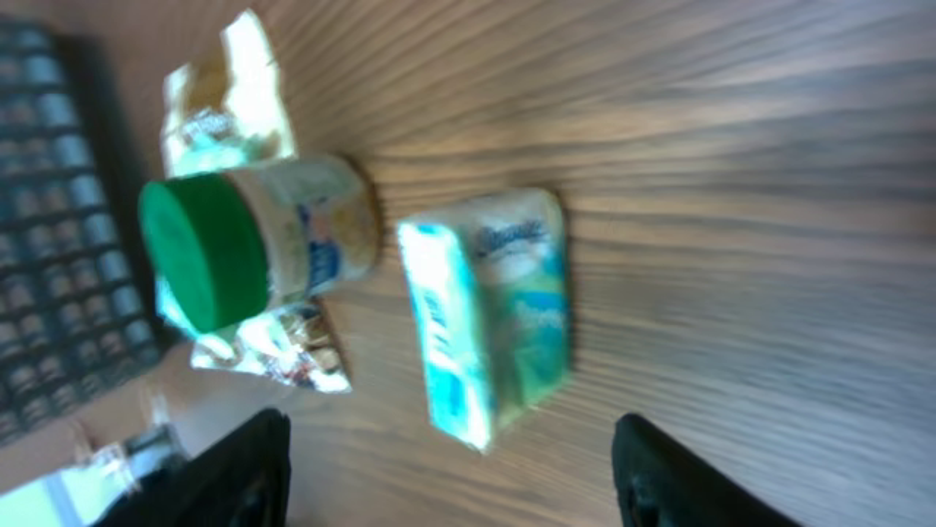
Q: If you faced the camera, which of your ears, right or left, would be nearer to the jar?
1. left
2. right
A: 2. right
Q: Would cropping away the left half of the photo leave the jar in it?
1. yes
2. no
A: 2. no
